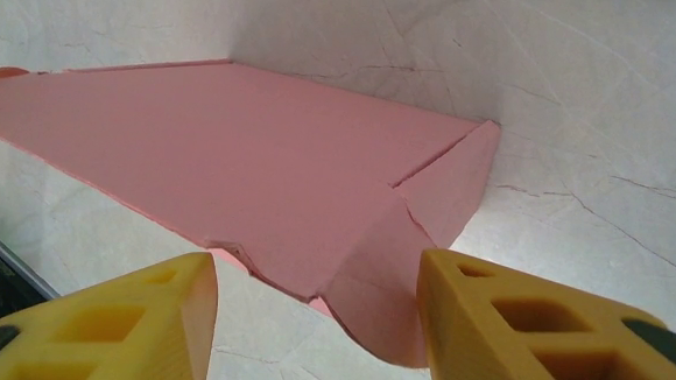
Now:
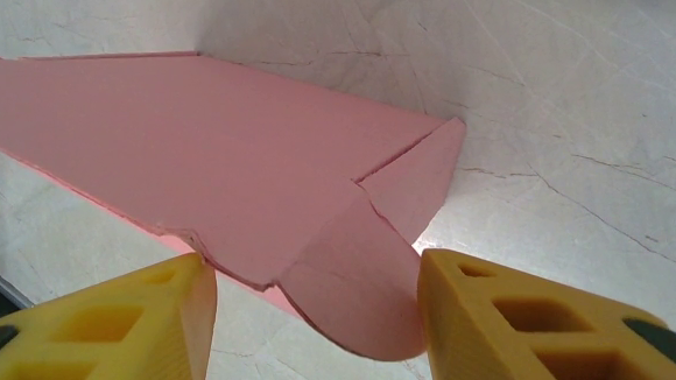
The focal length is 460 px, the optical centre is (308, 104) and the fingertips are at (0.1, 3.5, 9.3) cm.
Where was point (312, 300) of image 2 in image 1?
[352, 311]
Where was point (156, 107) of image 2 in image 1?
[197, 118]
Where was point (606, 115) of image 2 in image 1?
[645, 137]
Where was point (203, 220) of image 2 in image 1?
[245, 231]
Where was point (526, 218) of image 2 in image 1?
[559, 238]
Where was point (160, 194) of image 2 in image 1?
[206, 205]
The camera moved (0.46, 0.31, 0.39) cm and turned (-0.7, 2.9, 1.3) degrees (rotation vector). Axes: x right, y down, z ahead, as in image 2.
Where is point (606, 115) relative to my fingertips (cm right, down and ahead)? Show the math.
In image 1: (645, 137)
Lens distortion: small
Corrected for the turn = (645, 137) rotated by (0.7, -2.9, -1.3) degrees = (611, 123)
Parallax in y = 123 - 115 = 8 px, too small to triangulate
Estimated depth ≈ 16.7 cm
Right of the camera ≈ 11.0 cm
Down from the camera ≈ 0.4 cm
Offset = (right, down, depth) - fingertips = (11.0, 0.4, 16.7) - (0.1, 3.5, 9.3) = (10.9, -3.1, 7.4) cm
Between the fingers? no
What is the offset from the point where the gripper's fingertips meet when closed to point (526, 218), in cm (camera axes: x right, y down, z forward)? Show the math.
In image 1: (559, 238)
Lens distortion: small
Corrected for the turn = (559, 238) rotated by (0.7, -2.9, -1.3) degrees = (532, 223)
Parallax in x = 532 - 526 = 6 px, too small to triangulate
Estimated depth ≈ 18.6 cm
Right of the camera = (x - centre x) · depth / focal length = (526 - 308) · 18.6 / 460 = 8.8 cm
Down from the camera = (y - centre y) · depth / focal length = (218 - 104) · 18.6 / 460 = 4.6 cm
Offset = (right, down, depth) - fingertips = (8.8, 4.6, 18.6) - (0.1, 3.5, 9.3) = (8.7, 1.1, 9.3) cm
Between the fingers? no
